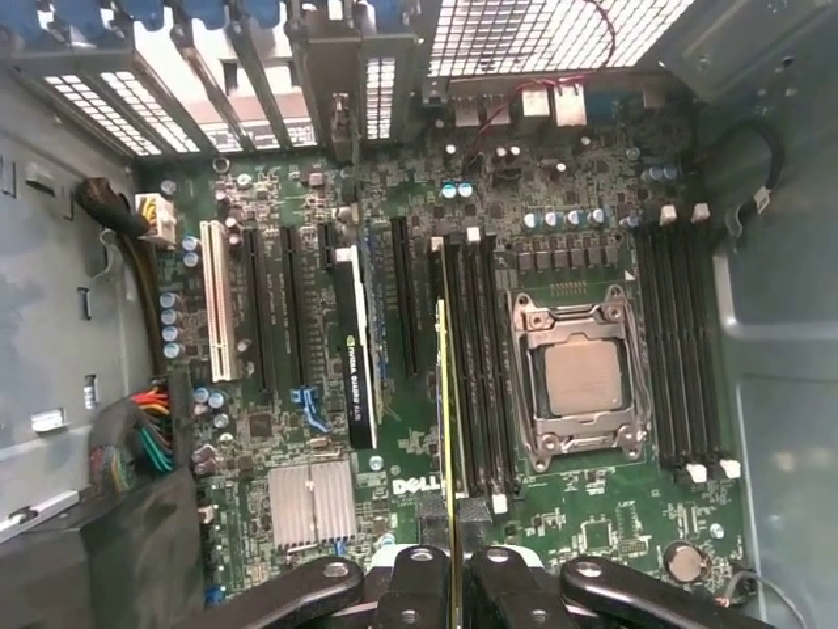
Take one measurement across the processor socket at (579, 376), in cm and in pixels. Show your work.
Physical span ≈ 8.2 cm
Edge pixels: (573, 307), (586, 449)
Apparent span = √((586 - 573)² + (449 - 307)²) = 143 px
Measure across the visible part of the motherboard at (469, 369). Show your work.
Physical span ≈ 29.9 cm
Edge pixels: (194, 402), (713, 340)
Apparent span = √((713 - 194)² + (402 - 340)²) = 523 px
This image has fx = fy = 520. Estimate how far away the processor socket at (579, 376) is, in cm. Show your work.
Distance = focal length · physical span / apparent span = 520 · 8.2 / 143 = 29.8 cm
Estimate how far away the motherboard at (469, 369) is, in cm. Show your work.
Distance = focal length · physical span / apparent span = 520 · 29.9 / 523 = 29.7 cm
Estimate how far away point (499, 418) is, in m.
0.295
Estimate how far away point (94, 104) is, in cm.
21.6
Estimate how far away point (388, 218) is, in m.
0.298
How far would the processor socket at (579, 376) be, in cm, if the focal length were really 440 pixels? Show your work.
Distance = focal length · physical span / apparent span = 440 · 8.2 / 143 = 25.2 cm
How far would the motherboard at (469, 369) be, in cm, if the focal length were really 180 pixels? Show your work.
Distance = focal length · physical span / apparent span = 180 · 29.9 / 523 = 10.3 cm
